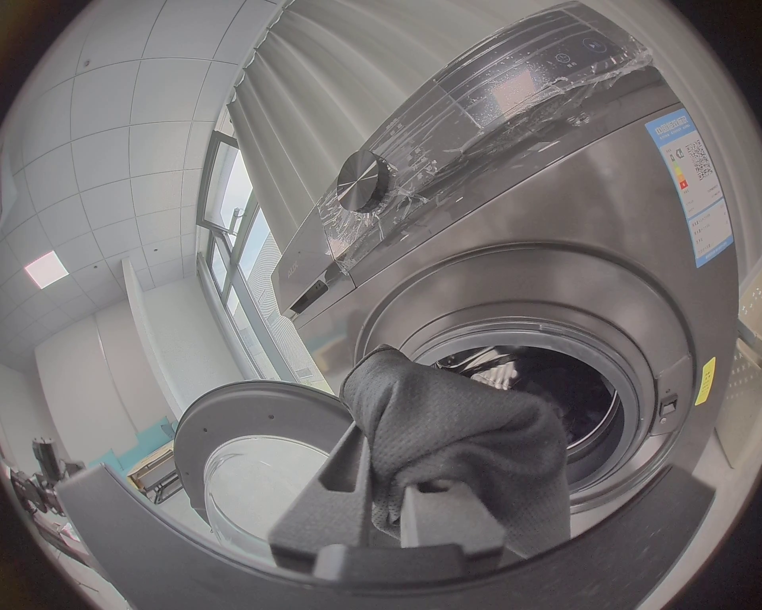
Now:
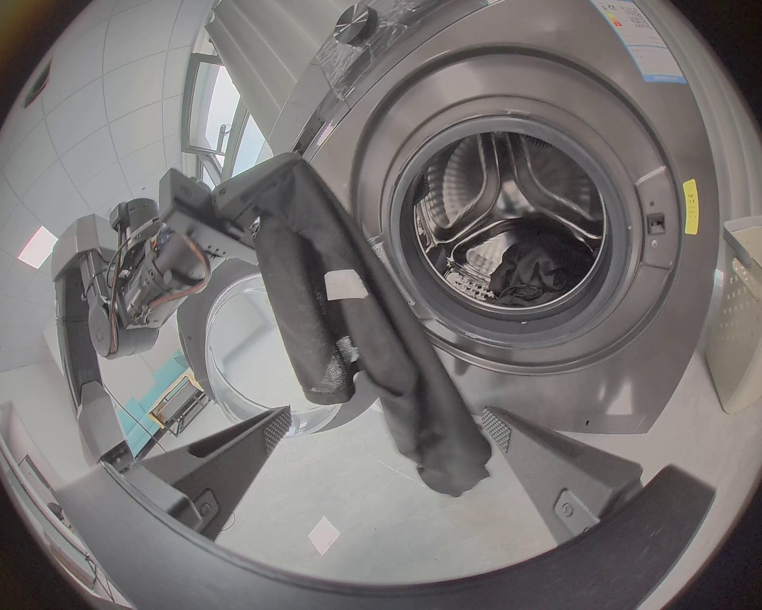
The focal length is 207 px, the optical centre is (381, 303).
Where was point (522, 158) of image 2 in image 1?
hidden
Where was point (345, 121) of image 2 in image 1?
[352, 296]
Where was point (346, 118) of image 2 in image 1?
[353, 294]
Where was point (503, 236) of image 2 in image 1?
[509, 365]
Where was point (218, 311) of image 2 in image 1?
[217, 459]
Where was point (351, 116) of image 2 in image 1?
[357, 293]
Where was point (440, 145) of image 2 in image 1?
[456, 348]
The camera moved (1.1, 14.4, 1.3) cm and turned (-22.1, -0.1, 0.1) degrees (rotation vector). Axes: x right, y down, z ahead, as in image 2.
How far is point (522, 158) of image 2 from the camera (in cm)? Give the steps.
In image 1: hidden, so can't triangulate
Estimated depth ≈ 32.8 cm
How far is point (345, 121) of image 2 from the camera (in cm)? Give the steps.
In image 1: (352, 296)
Lens distortion: too large to triangulate
Estimated depth ≈ 22.3 cm
